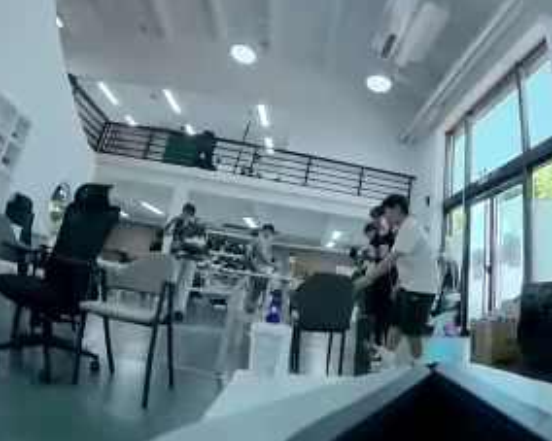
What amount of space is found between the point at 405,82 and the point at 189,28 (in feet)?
18.503

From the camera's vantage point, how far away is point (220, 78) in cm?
744.3

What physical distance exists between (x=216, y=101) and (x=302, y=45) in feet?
8.138

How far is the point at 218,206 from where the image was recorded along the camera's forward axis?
738.8 cm

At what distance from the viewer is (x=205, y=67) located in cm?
750.8

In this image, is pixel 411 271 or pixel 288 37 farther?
pixel 288 37

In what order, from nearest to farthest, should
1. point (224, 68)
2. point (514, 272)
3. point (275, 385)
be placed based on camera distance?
point (275, 385) < point (514, 272) < point (224, 68)

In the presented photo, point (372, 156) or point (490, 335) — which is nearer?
point (490, 335)

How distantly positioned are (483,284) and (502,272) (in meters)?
0.463

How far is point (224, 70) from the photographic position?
7439 mm

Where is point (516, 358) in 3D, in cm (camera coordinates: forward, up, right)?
(198.2, -141.3, 214.6)

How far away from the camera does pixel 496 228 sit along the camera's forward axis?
351.5 centimetres

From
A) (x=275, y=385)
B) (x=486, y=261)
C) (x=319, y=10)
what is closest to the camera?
(x=275, y=385)

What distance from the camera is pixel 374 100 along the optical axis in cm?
688.2

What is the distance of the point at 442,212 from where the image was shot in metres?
5.293

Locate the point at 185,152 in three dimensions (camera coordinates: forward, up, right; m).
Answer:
(7.359, 1.548, -2.158)

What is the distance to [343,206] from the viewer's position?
648.4cm

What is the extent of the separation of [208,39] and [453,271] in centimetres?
807.1

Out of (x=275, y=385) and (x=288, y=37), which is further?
(x=288, y=37)

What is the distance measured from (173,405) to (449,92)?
6075 millimetres

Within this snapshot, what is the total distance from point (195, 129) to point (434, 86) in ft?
18.889

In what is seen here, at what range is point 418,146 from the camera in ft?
21.762

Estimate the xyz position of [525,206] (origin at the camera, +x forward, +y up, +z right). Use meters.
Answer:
(2.851, 0.200, 3.173)
